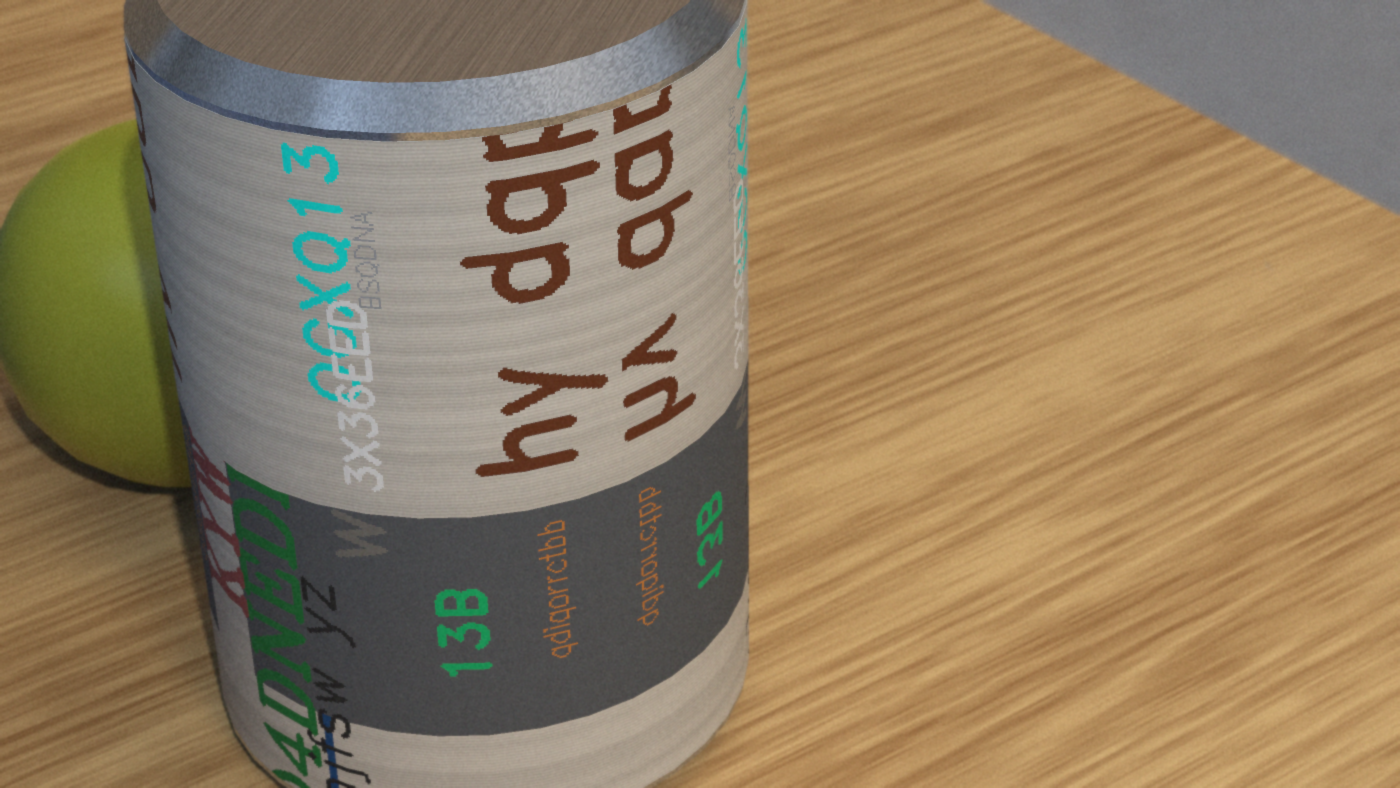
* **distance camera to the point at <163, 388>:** 37.0 centimetres
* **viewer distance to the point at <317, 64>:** 27.8 centimetres
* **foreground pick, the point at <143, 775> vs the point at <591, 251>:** The point at <591, 251>
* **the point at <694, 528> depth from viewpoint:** 32.0 centimetres
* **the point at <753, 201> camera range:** 47.6 centimetres
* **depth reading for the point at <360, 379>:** 29.1 centimetres
